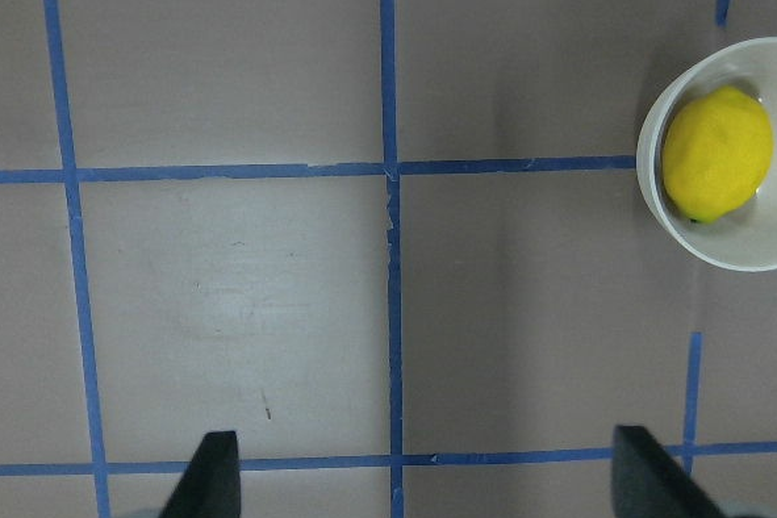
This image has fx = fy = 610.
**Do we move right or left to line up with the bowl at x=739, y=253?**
right

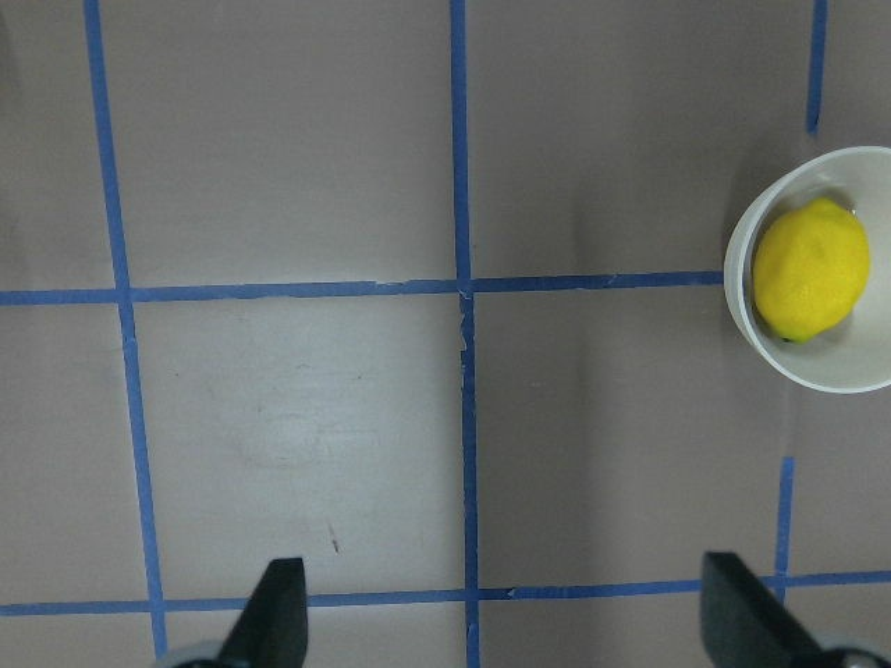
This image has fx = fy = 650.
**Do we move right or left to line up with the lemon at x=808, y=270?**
right

